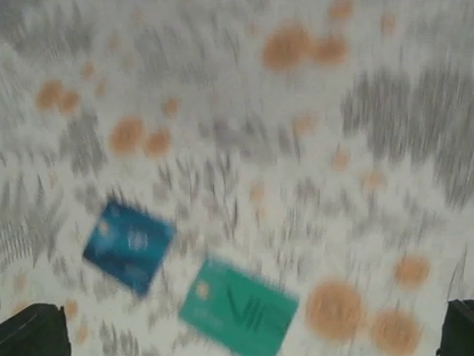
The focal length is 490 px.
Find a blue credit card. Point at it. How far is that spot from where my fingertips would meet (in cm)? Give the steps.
Where the fingertips would meet: pixel (259, 329), depth ≈ 9.5 cm
Blue credit card: pixel (131, 236), depth ≈ 41.7 cm
Ahead = object depth - fingertip depth = 41.7 - 9.5 = 32.2 cm
Right of the fingertips ≈ -10.2 cm
Down from the fingertips ≈ 3.6 cm
Total distance = √(ahead² + right² + down²) = √(32.2² + (-10.2)² + 3.6²) = 34.0 cm
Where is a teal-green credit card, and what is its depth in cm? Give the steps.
Position in the image: (235, 309)
Edge pixels: (222, 344), (255, 279)
Apparent size = √((255 - 222)² + (344 - 279)²) = 73 px
Physical size ≈ 5.1 cm
Distance from the camera = focal length · physical size / apparent size = 490 · 5.1 / 73 = 34.2 cm
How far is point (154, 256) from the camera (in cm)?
39.9
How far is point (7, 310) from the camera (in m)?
0.451
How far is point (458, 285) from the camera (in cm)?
29.0
